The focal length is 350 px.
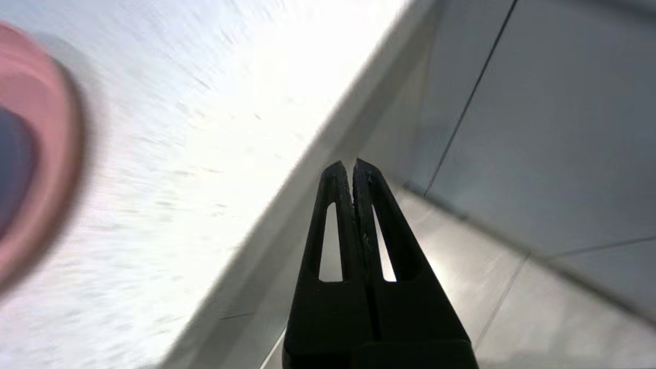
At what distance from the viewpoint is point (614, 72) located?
311 mm

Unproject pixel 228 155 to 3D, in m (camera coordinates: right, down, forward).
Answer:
(-0.061, -0.018, 0.213)

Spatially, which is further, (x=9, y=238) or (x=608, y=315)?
(x=608, y=315)

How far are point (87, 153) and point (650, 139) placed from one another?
0.50 metres

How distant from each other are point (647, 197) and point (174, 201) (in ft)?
1.78

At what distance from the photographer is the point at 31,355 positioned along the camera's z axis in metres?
0.19

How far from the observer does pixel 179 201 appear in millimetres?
208

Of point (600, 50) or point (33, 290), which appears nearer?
point (33, 290)

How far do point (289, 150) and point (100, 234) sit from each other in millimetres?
125

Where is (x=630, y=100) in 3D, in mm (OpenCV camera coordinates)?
(276, -77, 327)

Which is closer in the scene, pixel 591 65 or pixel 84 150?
pixel 84 150

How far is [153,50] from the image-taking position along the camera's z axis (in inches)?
9.64

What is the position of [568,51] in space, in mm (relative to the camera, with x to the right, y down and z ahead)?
(212, -118, 316)

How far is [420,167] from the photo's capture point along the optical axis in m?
0.76

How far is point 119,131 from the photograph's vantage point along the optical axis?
0.23 m

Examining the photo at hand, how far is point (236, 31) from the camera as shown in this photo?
0.24 m

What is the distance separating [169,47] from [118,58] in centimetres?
3.8

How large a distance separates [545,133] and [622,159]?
0.08m

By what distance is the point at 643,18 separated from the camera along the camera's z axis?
0.860 ft

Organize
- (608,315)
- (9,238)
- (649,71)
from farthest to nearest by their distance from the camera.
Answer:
(608,315) → (649,71) → (9,238)

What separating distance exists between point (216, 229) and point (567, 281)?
1.01 meters

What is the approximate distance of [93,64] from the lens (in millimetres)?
249

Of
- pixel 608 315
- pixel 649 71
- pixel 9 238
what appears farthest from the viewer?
pixel 608 315
